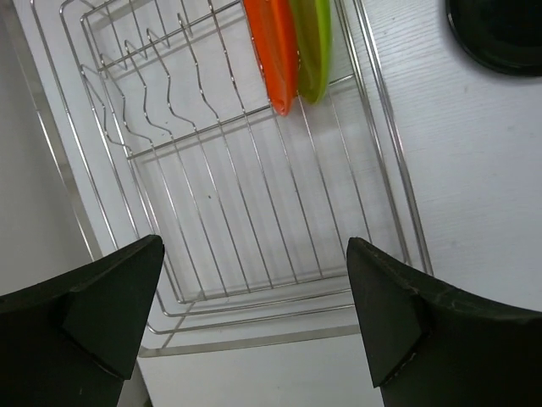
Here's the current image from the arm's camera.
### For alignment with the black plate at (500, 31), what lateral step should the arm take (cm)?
Right by 20.9 cm

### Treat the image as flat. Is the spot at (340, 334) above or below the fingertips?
Below

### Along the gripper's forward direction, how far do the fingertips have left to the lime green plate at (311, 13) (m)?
0.148 m

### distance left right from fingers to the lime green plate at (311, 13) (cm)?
Right by 3.4 cm

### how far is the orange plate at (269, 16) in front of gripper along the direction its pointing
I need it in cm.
15.5 cm

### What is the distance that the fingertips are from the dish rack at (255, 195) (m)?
0.243 m

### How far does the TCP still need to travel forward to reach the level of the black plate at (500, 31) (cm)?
22.0 cm

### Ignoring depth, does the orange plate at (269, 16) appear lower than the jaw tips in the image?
No

